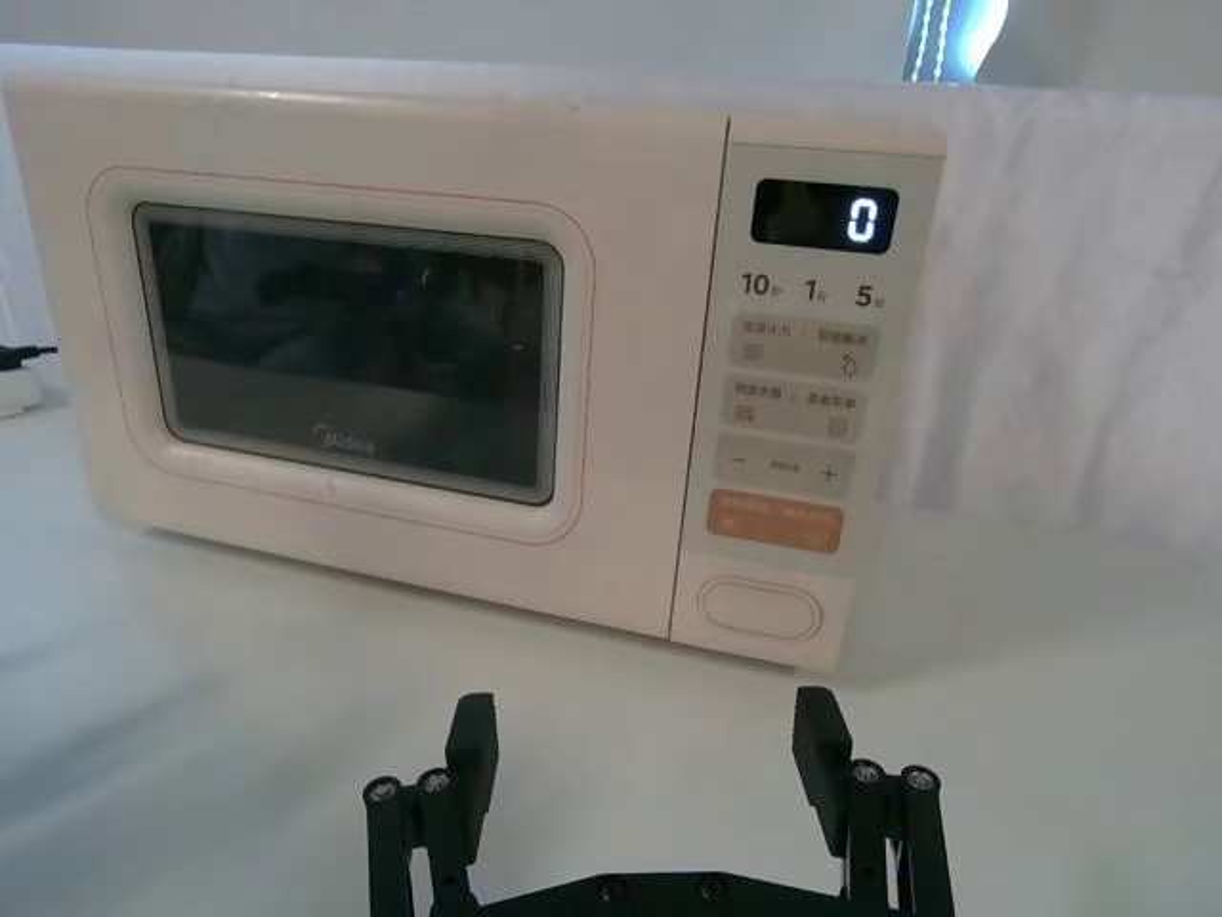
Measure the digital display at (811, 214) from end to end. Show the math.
Real size ≈ 5.1 cm
Edges: (755, 210), (894, 222)
Size in pixels = sqrt((894 - 755)^2 + (222 - 210)^2) = 140 px
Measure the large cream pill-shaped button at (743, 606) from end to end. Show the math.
Real size ≈ 5.6 cm
Edges: (699, 599), (819, 619)
Size in pixels = sqrt((819 - 699)^2 + (619 - 599)^2) = 122 px
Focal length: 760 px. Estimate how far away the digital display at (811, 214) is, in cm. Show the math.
Depth = focal length * real size / size in pixels = 760 * 5.1 / 140 = 27.7 cm
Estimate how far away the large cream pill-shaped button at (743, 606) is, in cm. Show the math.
Depth = focal length * real size / size in pixels = 760 * 5.6 / 122 = 34.9 cm
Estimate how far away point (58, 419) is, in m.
0.598
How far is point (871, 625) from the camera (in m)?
0.419
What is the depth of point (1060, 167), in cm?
54.3
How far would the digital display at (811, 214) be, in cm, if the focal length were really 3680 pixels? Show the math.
Depth = focal length * real size / size in pixels = 3680 * 5.1 / 140 = 134.1 cm
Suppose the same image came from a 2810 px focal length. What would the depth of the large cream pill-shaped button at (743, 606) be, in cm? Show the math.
Depth = focal length * real size / size in pixels = 2810 * 5.6 / 122 = 129.0 cm
